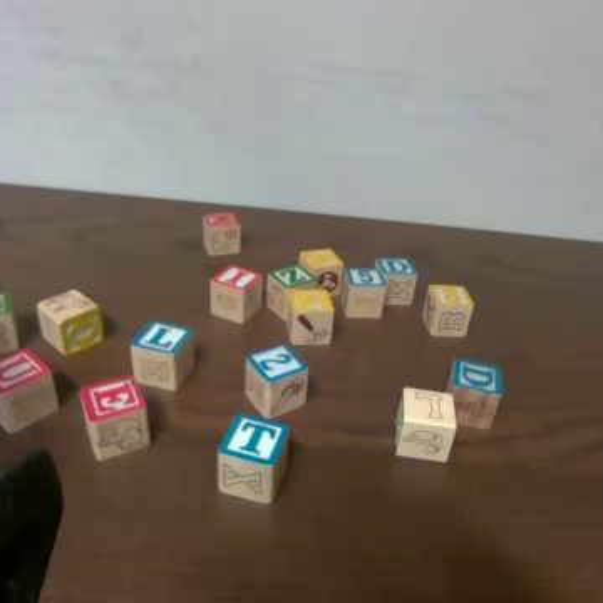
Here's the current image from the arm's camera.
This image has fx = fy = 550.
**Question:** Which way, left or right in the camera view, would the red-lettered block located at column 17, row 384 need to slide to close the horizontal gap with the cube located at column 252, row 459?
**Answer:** right

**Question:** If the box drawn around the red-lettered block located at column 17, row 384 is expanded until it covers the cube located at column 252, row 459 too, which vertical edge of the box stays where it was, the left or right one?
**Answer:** left

